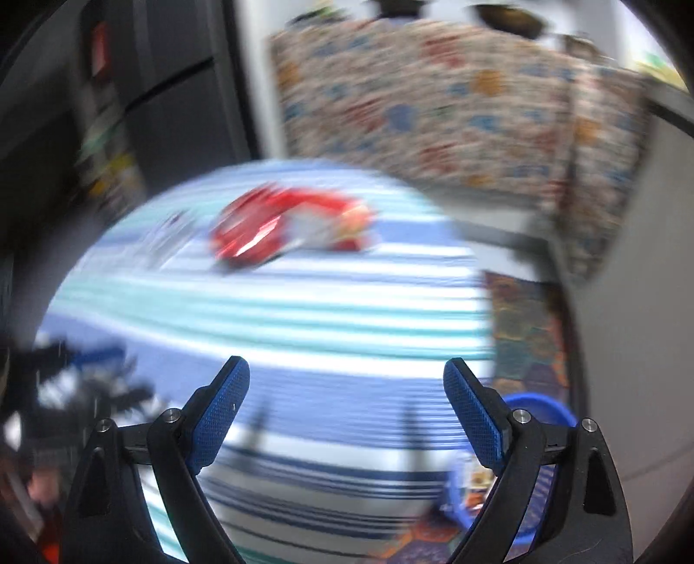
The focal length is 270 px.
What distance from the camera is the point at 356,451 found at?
0.468 ft

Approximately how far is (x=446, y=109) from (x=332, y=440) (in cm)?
83.6

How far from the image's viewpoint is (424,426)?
0.15 meters

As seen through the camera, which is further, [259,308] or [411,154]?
[411,154]

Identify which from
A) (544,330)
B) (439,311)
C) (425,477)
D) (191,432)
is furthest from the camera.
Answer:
(544,330)

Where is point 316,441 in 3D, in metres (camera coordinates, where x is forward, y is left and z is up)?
(0.148, 0.018, -0.099)

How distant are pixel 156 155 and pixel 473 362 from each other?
1.47 metres

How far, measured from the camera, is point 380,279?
246 millimetres

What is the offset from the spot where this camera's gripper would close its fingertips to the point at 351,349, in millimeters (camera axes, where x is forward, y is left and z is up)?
(67, -4, -11)

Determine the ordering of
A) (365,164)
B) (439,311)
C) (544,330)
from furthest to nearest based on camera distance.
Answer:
1. (365,164)
2. (544,330)
3. (439,311)

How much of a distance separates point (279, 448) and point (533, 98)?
3.077 feet

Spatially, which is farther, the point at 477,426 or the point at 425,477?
the point at 425,477

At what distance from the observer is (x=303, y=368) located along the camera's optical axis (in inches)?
7.38

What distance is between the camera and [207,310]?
0.23 m

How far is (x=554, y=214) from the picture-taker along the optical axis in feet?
2.10

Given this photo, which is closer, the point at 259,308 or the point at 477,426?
the point at 477,426

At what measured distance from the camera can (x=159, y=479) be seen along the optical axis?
0.04 meters

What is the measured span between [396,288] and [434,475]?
159 mm

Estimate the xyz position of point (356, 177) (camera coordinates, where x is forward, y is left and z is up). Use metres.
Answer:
(0.414, -0.020, 0.180)

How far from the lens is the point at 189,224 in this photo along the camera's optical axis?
12.48 inches

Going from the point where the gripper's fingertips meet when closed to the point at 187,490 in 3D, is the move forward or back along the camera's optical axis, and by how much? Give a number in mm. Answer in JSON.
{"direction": "back", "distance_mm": 90}

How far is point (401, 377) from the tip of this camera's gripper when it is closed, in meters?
0.07

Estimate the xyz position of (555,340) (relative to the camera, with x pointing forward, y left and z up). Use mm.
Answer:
(640, -674, -173)

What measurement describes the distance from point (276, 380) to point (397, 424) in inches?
3.57

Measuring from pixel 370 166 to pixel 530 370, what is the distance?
821mm

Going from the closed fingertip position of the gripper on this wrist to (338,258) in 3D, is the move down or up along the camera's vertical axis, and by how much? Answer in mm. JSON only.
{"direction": "up", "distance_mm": 65}

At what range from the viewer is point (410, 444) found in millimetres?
142
